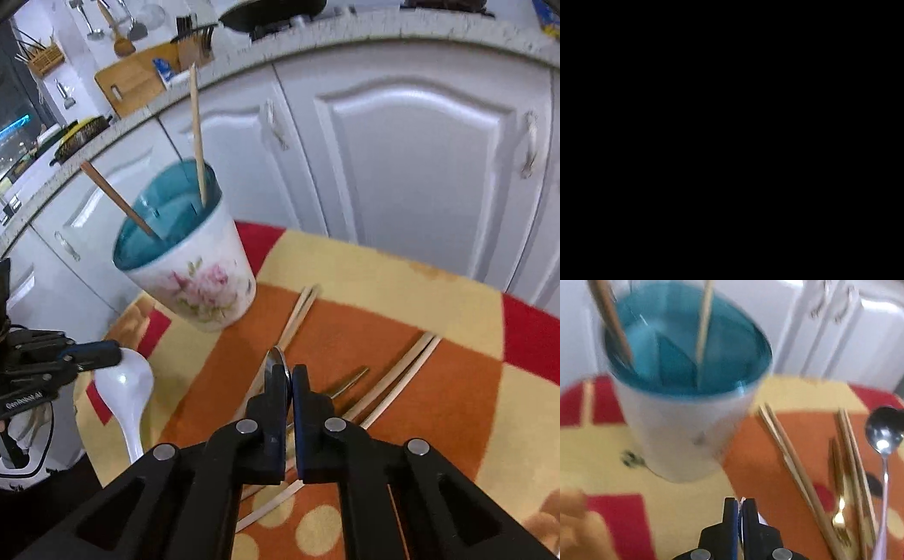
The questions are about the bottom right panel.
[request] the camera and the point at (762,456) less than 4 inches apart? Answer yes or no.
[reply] No
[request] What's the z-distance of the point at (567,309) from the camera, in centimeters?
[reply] 40.4 centimeters
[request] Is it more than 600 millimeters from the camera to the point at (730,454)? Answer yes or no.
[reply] No
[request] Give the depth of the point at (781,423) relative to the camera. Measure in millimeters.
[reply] 301 millimeters
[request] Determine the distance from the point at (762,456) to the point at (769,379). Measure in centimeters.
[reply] 13.7 centimeters
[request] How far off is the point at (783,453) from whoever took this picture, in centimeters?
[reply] 26.7 centimeters
